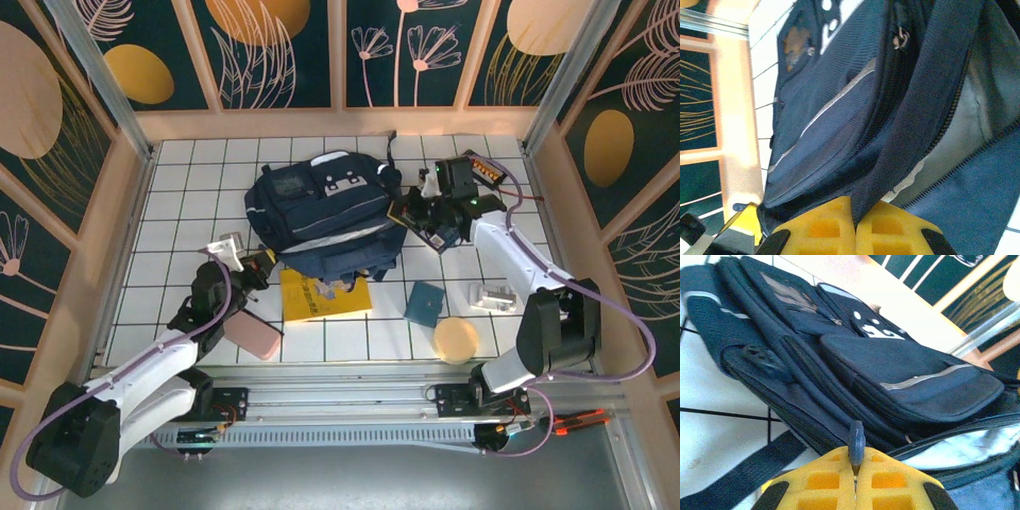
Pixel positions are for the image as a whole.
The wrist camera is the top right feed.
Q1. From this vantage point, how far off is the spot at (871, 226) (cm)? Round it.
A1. The camera is 7cm from the spot at (871, 226).

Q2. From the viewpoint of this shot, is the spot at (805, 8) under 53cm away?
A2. Yes.

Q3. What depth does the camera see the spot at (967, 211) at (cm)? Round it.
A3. It's about 21cm away.

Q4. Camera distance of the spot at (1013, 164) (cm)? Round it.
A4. It's about 19cm away.

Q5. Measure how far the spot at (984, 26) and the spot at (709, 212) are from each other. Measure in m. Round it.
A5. The distance is about 0.82m.

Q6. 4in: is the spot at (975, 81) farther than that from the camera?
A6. Yes.

